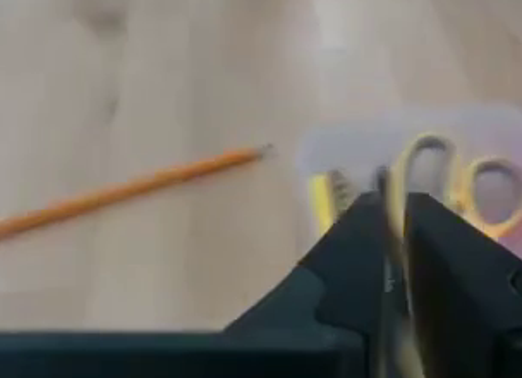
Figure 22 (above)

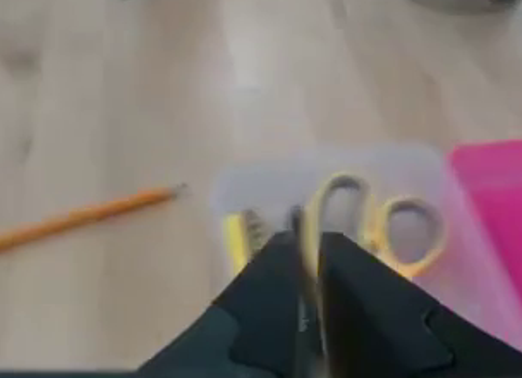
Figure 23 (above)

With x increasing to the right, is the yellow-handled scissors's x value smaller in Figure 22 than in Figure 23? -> No.
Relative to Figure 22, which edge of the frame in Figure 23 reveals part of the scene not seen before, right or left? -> Right.
